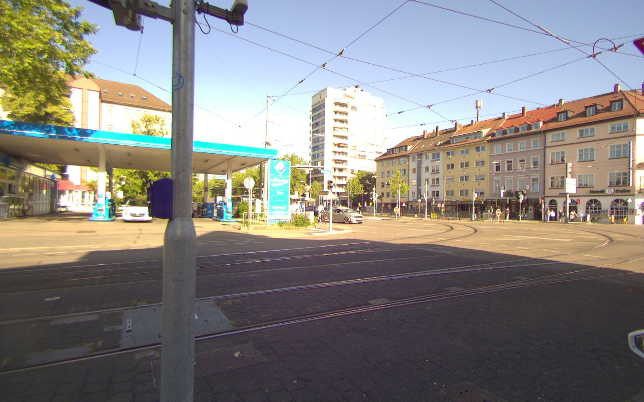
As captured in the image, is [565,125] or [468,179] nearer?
[565,125]

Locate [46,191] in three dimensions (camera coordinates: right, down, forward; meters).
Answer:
(-27.98, -1.15, 33.25)

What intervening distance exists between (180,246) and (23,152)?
928 inches

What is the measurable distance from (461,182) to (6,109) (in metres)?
77.5

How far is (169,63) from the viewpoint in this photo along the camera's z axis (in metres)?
1.59

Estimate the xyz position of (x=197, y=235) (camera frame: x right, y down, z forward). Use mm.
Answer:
(-5603, 1342, 14580)

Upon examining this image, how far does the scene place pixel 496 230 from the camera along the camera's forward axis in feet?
59.4

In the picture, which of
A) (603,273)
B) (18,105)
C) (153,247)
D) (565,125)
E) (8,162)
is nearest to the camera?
(603,273)

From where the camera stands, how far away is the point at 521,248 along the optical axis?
1084cm

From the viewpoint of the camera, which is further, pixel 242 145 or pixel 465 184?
pixel 465 184

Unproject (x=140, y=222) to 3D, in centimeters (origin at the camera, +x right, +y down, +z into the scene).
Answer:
(-1042, 106, 1872)

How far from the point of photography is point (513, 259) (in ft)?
28.1

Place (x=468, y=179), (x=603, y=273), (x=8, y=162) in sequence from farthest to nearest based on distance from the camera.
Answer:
(x=468, y=179) > (x=8, y=162) > (x=603, y=273)

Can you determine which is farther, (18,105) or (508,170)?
(508,170)

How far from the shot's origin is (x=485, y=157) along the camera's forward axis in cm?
6373

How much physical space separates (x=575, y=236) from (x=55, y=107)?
56888 millimetres

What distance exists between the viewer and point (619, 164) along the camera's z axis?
1825 inches

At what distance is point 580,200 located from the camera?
165 ft

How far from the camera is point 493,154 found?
62.3 metres

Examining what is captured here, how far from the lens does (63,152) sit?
2436 centimetres

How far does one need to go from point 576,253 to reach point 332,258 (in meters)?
7.58

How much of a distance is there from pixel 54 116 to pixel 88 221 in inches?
1775

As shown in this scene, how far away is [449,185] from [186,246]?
68.2 metres
